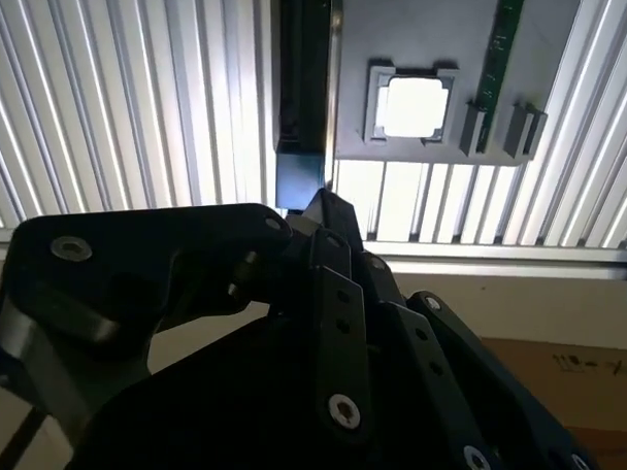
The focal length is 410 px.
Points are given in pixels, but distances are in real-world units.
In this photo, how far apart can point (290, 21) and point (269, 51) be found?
0.15m

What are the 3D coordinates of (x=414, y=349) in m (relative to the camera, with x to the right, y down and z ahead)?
(0.021, 0.024, 0.084)

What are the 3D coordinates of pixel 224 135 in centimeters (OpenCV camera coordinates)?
(-7.1, -8.0, 32.5)

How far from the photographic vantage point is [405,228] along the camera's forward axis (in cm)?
36.9

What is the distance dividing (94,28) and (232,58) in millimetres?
98

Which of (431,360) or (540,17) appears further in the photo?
(540,17)

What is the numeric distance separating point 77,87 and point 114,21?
0.197 feet

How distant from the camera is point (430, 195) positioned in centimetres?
35.1

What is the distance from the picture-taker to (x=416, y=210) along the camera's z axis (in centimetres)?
36.1

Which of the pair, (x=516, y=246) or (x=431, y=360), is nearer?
(x=431, y=360)

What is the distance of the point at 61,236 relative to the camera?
74mm

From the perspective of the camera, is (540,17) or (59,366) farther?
(540,17)

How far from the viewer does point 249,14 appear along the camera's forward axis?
0.914 ft

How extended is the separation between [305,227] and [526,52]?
250 millimetres

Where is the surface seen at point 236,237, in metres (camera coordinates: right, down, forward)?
(-0.018, 0.001, 0.097)

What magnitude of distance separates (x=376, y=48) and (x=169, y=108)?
6.39 inches

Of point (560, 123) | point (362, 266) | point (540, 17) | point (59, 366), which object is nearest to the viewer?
point (59, 366)

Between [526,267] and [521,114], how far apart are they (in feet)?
0.52

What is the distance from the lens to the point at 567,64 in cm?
29.4

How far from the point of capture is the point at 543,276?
39.4 centimetres

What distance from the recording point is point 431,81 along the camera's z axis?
0.919ft

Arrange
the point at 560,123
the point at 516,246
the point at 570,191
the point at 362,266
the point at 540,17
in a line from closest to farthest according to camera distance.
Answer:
the point at 362,266 < the point at 540,17 < the point at 560,123 < the point at 570,191 < the point at 516,246

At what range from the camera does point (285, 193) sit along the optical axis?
0.18 m
